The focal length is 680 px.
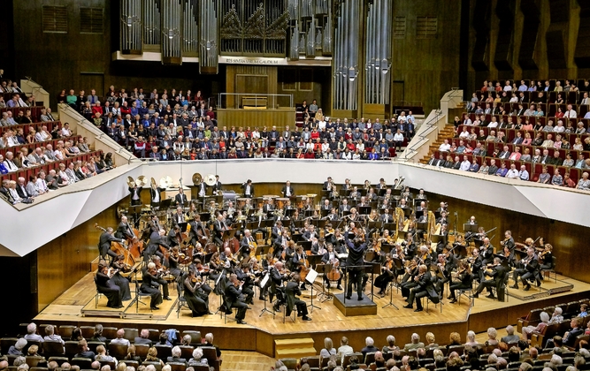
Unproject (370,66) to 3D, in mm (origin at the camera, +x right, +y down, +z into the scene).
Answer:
(2517, -3983, 22887)

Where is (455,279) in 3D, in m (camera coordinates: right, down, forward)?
(3.43, 2.02, 14.68)

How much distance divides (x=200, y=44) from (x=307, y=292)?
37.7 ft

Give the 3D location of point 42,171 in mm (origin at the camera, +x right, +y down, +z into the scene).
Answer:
(-4798, -260, 12927)

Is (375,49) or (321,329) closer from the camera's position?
(321,329)

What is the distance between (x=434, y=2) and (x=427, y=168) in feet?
28.6

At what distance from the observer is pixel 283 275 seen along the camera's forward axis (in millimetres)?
12244

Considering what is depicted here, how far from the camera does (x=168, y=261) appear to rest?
13130mm

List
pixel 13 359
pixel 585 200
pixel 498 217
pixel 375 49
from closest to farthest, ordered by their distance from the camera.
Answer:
pixel 13 359 → pixel 585 200 → pixel 498 217 → pixel 375 49

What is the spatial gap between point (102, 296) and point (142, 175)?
6.13 m

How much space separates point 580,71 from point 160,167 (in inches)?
479

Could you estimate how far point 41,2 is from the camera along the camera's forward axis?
22267 millimetres

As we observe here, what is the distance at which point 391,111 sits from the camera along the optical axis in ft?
78.5

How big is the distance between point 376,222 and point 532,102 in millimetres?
6325

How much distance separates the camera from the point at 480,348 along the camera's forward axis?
9.18 metres

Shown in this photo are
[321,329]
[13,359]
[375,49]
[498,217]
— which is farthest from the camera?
[375,49]

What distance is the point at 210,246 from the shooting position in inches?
525

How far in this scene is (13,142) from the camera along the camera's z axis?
552 inches

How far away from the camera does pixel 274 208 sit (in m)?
17.3

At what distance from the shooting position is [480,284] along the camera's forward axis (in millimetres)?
13544

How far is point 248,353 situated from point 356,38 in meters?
14.0

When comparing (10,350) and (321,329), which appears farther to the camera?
(321,329)

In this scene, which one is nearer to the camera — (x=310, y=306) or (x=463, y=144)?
(x=310, y=306)
